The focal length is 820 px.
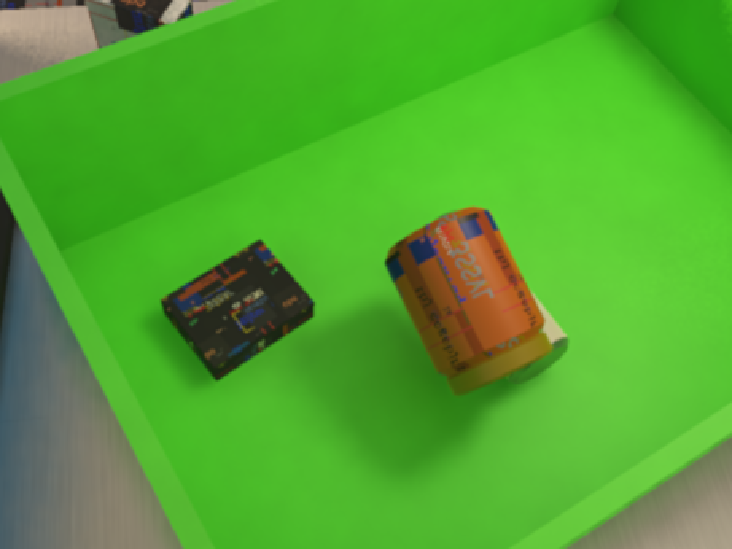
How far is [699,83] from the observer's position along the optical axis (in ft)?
2.516

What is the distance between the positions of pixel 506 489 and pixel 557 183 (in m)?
0.278

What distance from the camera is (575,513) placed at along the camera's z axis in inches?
15.69

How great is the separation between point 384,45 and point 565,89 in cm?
20.1

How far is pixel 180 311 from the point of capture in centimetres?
59.6

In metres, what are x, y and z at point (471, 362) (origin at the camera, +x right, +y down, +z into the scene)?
(0.067, 0.055, 0.514)

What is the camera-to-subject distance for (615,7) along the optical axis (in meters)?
0.818

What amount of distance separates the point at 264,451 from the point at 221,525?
59 millimetres

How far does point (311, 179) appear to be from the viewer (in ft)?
2.284

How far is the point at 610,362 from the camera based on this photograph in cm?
63.0

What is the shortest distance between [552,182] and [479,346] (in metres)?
0.257

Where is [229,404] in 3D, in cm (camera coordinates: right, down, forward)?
(-9.8, 9.4, 58.9)

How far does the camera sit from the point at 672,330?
64.8 centimetres

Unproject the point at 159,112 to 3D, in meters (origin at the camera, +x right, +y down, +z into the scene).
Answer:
(-0.145, -0.114, 0.583)

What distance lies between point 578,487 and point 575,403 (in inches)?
2.54

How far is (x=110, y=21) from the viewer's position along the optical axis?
67.4cm

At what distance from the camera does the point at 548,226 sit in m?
0.690
